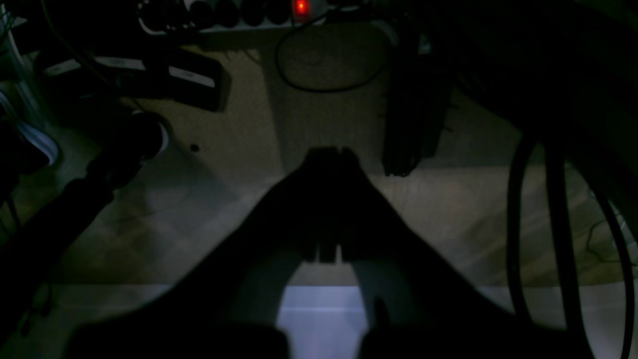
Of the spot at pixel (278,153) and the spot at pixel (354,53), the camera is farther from the spot at pixel (278,153).
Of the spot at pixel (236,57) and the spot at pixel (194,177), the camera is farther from the spot at pixel (194,177).
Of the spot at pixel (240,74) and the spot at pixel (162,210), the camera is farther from the spot at pixel (162,210).
